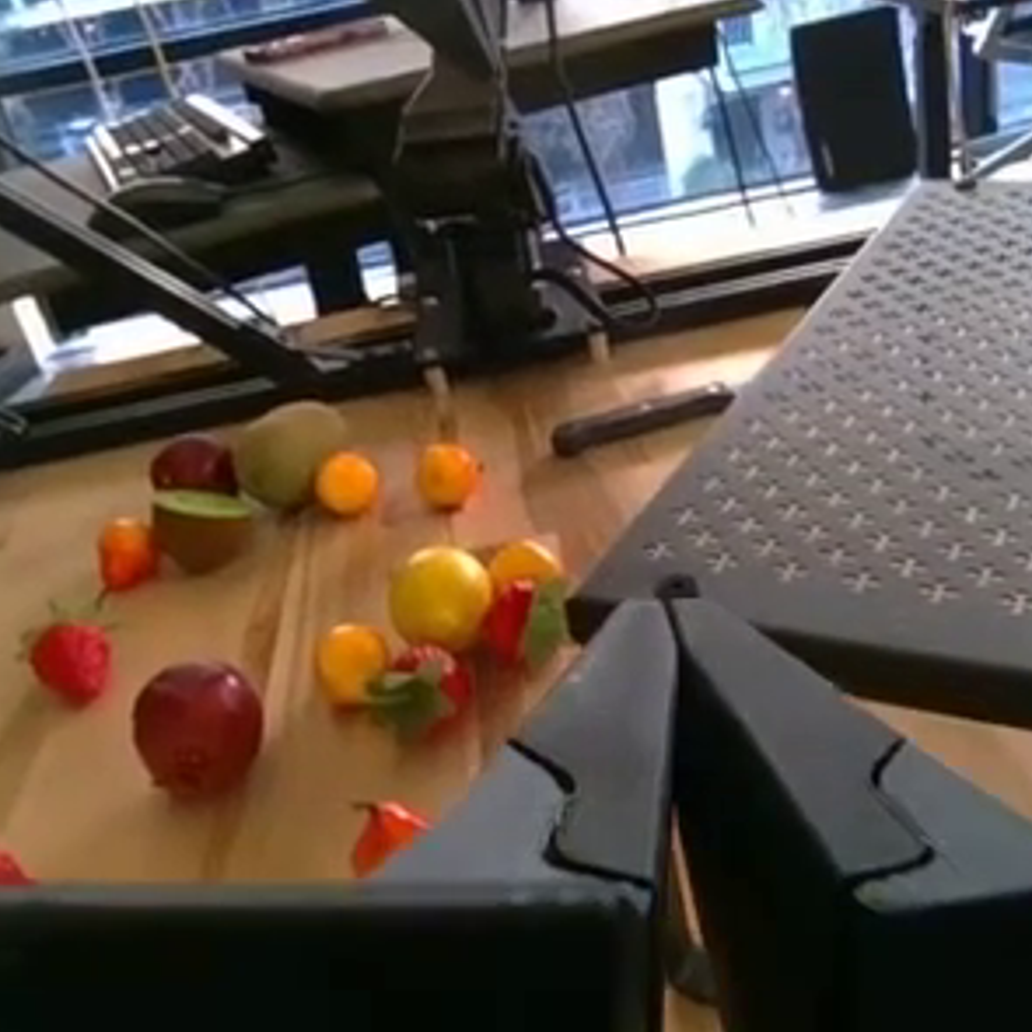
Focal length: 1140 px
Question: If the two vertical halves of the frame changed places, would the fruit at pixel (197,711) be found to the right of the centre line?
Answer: yes

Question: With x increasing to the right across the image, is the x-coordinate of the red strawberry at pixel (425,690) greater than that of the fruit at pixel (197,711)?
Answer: yes

